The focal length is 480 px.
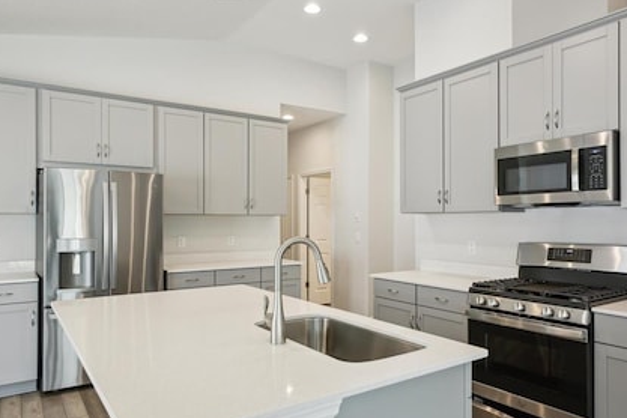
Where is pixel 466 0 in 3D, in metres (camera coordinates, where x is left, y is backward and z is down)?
(-1.23, -3.85, -1.66)

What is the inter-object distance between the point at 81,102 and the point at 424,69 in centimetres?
294

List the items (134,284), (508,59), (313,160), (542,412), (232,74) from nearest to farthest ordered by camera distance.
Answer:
1. (542,412)
2. (508,59)
3. (134,284)
4. (232,74)
5. (313,160)

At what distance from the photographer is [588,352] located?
2.35 m

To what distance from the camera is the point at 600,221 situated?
291 centimetres

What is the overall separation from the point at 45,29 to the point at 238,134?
1849mm

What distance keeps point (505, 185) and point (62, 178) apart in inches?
127

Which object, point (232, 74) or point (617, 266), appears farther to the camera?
point (232, 74)

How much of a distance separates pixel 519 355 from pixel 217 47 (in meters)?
4.21

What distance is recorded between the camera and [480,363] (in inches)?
115

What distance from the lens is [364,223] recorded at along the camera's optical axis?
18.7 ft

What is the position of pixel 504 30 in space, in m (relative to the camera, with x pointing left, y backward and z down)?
(-1.43, -3.58, -1.33)

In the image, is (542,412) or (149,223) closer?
(542,412)

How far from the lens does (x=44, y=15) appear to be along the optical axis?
3.78 meters

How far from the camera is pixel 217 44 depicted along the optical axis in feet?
17.1

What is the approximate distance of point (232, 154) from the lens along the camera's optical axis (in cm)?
491

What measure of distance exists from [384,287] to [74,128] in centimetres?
286

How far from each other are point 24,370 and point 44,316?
0.41 m

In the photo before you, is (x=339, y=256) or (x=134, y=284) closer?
(x=134, y=284)

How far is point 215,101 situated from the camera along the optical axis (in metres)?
5.15

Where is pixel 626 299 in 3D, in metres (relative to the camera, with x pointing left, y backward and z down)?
(-1.70, -2.57, 0.50)

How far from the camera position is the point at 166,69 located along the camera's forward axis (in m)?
4.88

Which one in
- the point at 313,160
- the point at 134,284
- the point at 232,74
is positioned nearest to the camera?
the point at 134,284
